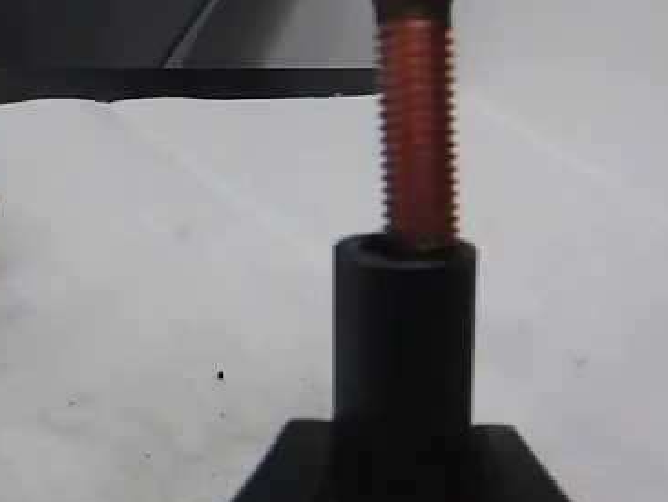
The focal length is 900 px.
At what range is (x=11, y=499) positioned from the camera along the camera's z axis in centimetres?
30.1

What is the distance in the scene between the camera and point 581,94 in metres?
0.794

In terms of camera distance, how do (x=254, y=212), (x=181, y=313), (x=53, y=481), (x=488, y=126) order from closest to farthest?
(x=53, y=481) → (x=181, y=313) → (x=254, y=212) → (x=488, y=126)

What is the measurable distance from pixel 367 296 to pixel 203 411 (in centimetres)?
26.9

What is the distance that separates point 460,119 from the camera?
813 millimetres

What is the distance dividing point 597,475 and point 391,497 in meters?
0.318

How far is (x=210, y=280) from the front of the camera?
45.2cm

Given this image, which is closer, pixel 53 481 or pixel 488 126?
pixel 53 481

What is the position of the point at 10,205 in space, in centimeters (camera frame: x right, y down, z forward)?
(-16.1, -2.3, 46.2)

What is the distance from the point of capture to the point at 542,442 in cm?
41.1

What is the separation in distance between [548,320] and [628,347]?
50 millimetres

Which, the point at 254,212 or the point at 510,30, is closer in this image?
the point at 254,212

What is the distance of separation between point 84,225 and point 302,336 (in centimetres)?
12.7

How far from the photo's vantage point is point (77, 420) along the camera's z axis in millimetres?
341

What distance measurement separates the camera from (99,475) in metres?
0.320

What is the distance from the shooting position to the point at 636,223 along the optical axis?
713 millimetres

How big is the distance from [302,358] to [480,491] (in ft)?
1.038

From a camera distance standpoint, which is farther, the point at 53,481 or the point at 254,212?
the point at 254,212

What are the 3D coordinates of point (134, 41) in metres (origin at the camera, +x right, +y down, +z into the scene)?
(-0.206, -0.217, 0.951)

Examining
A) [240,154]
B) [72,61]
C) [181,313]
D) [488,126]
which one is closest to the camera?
[181,313]

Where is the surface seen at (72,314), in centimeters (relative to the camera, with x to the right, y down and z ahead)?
(-11.2, 2.8, 39.7)

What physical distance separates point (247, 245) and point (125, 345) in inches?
4.80

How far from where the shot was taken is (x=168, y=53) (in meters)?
0.929
